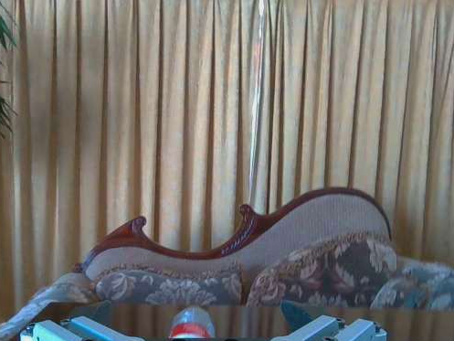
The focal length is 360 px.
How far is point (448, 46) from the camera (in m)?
2.43
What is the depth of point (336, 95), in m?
2.44
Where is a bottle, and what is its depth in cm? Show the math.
Position in the image: (192, 324)
Edges: (172, 322), (211, 322)
Span in the image = 211 − 172 = 39 px
Real span ≈ 5.5 cm
Distance from the camera = focal length × real span ÷ span in the image = 360 × 5.5 ÷ 39 = 50.8 cm
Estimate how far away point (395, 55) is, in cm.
241.5
